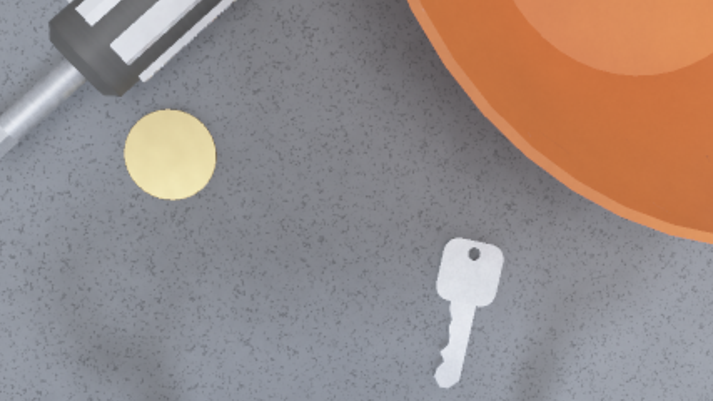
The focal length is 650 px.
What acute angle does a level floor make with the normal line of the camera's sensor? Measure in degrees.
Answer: 81
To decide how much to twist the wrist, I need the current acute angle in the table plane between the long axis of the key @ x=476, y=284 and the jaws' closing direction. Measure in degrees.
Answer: 78
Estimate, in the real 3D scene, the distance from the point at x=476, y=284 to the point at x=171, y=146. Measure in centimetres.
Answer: 9.9
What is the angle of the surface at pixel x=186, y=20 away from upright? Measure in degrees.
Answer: 22
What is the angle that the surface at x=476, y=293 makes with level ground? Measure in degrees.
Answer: 0
